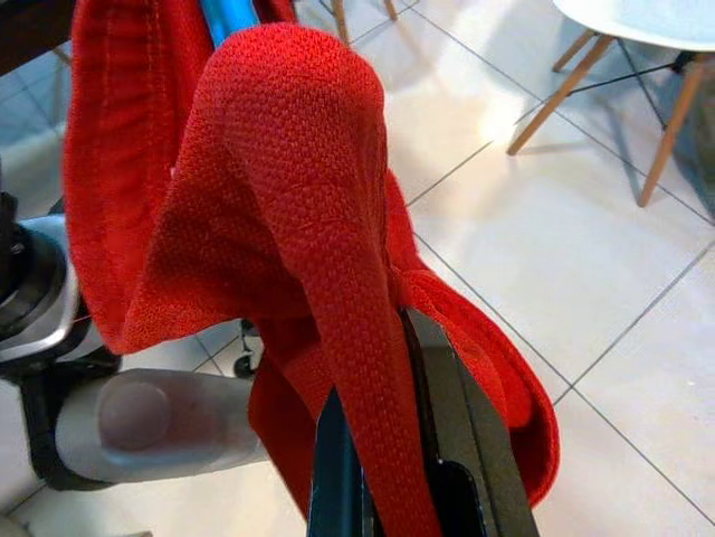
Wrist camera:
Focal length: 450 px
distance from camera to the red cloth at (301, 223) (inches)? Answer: Roughly 2.5 in
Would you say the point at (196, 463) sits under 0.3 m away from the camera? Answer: Nope
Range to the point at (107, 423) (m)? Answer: Roughly 0.315 m
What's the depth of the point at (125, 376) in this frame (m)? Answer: Roughly 0.338 m
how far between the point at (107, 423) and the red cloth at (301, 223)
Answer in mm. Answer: Roughly 323 mm
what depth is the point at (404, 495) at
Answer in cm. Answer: Roughly 6.1 cm
